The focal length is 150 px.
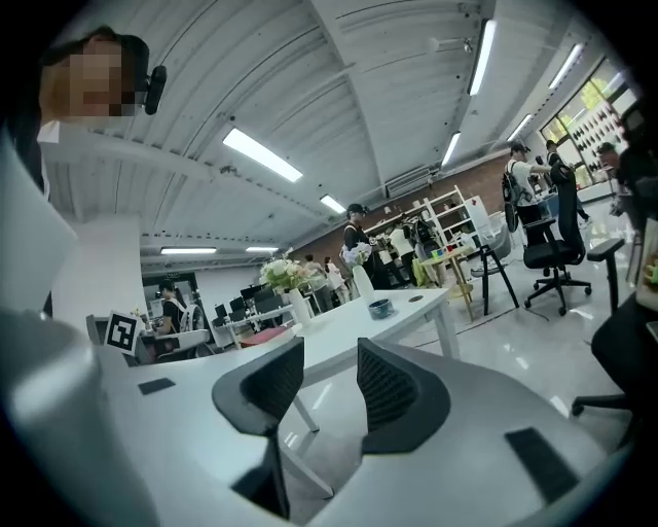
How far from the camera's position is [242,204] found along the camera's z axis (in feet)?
8.703

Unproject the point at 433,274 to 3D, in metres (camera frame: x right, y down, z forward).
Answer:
(2.048, 0.222, 2.762)

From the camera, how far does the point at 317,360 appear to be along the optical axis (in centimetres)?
37.5

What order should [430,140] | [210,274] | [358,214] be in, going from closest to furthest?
1. [358,214]
2. [430,140]
3. [210,274]

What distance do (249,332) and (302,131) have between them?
4.413m

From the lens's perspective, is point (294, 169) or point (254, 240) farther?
point (254, 240)

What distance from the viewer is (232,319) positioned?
3.330 meters

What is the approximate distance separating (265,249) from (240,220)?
4.789 ft

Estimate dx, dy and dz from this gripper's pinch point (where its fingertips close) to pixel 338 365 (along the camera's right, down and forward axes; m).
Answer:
(0.030, 0.221, 0.265)

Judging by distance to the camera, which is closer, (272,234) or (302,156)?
(302,156)

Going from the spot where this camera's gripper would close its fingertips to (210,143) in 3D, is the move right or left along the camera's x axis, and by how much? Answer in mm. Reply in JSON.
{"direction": "left", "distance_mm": 1399}

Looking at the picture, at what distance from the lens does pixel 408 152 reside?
2.820 metres

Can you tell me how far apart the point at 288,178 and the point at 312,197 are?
1.510 metres

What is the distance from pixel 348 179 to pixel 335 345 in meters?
3.565

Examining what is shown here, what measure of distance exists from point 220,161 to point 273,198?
1232 mm

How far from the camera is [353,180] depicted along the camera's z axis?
3.385m

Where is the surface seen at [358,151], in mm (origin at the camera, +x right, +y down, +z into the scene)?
(514, -2041, 2477)

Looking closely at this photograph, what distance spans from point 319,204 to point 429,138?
3.020 metres

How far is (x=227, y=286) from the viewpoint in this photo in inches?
176.22

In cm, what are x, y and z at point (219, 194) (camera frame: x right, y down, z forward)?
(-183.3, -114.4, 213.5)

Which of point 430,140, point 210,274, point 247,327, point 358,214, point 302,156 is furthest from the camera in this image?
point 210,274

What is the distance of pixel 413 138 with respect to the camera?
2384mm

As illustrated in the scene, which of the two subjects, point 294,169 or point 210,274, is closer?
point 294,169

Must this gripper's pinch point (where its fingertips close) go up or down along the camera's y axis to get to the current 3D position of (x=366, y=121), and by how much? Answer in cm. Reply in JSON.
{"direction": "up", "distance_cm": 197.4}

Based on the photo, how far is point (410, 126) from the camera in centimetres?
204.7

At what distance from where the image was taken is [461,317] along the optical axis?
137.5 centimetres

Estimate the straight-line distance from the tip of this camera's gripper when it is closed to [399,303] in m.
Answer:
0.566
